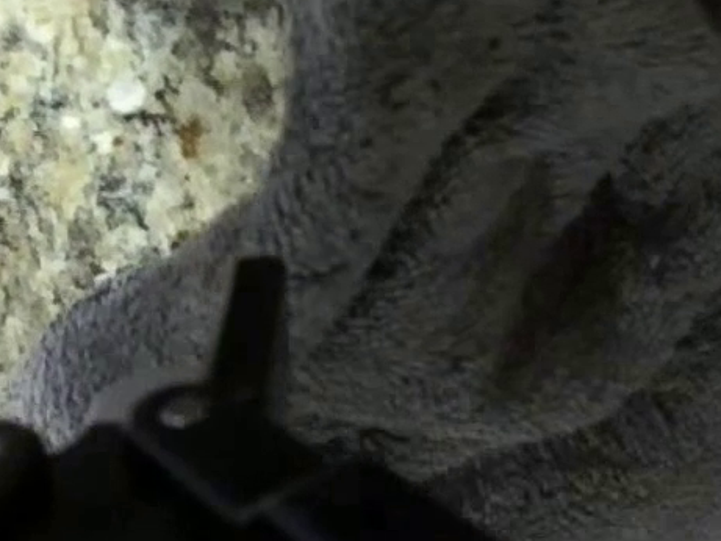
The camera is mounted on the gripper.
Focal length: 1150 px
- how far away is the point at column 293, row 179 from the camera in this shot
Measure in centimetres. Answer in JSON.
- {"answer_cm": 18.3}
- What's the camera depth reading for the point at column 396, row 518? Measure in centimetres. Answer in JSON.
- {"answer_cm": 9.3}
- The point at column 681, row 343: how much farther than the point at column 449, row 133? Measure in centimetres. Answer in JSON.
- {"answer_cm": 7.7}
